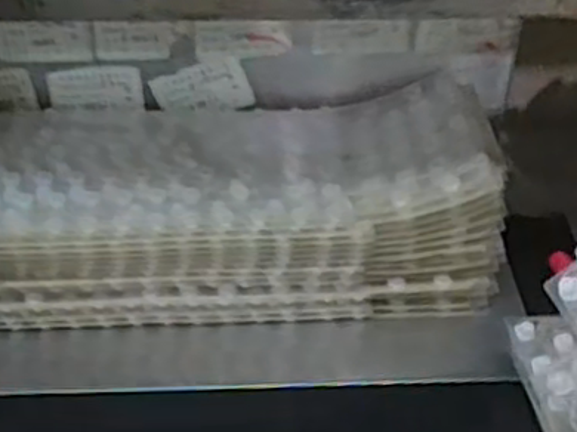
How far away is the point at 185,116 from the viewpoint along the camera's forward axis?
1.999 feet

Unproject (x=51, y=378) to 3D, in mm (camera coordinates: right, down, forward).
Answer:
(-157, 107, 590)

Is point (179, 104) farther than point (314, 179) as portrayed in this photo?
Yes

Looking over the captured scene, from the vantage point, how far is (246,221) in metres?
0.522

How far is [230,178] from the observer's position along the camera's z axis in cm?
55.1

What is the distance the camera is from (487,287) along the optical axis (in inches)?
22.67

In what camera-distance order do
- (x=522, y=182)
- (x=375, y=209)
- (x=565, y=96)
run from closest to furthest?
(x=375, y=209)
(x=522, y=182)
(x=565, y=96)

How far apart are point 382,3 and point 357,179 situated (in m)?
0.149

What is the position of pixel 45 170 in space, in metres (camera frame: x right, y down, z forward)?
(-0.148, -0.028, 0.552)

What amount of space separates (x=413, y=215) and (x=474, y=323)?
9.5 centimetres

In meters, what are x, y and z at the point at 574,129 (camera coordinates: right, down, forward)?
(0.244, -0.073, 0.811)

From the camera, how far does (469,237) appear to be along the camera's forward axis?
558mm

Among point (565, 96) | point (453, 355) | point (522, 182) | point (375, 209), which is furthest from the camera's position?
point (565, 96)

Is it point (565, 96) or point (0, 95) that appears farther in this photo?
point (565, 96)

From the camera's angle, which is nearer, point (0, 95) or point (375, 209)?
point (375, 209)

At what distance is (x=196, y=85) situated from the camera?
0.607 m

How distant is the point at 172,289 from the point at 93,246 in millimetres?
61

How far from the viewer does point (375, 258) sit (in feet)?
1.807

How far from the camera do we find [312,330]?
0.581 metres

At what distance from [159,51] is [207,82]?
3.8 cm

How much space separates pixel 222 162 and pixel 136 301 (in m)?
0.102

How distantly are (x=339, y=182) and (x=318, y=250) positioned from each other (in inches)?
1.66

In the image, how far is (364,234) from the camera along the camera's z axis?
535 millimetres
